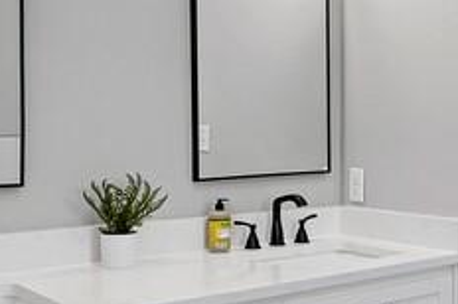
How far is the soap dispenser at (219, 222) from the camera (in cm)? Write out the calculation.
Endpoints: (219, 197), (219, 254)
True span ≈ 17.1 cm
Span in the image = 254 − 197 = 57 px
Focal length ≈ 780 px
Distance from the camera = focal length × true span ÷ span in the image = 780 × 17.1 ÷ 57 = 234.0 cm
